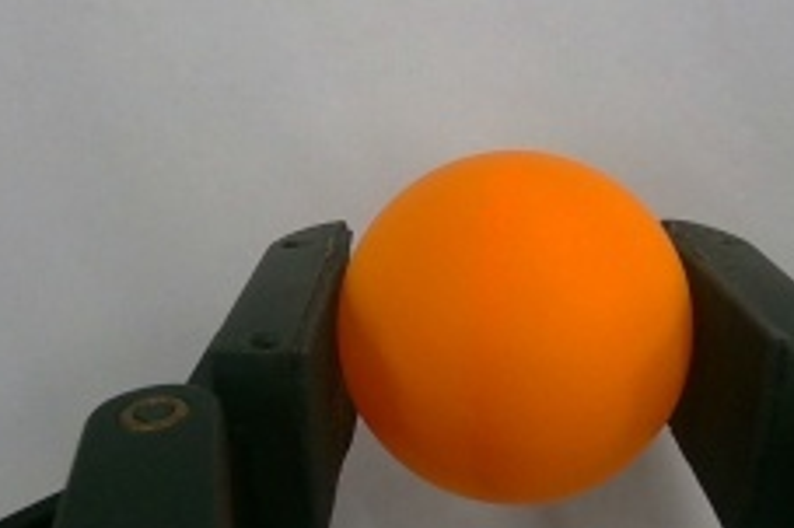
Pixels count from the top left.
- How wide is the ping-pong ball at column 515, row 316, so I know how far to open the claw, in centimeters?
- around 4.2 cm
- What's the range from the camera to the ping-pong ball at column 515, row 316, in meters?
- around 0.083 m
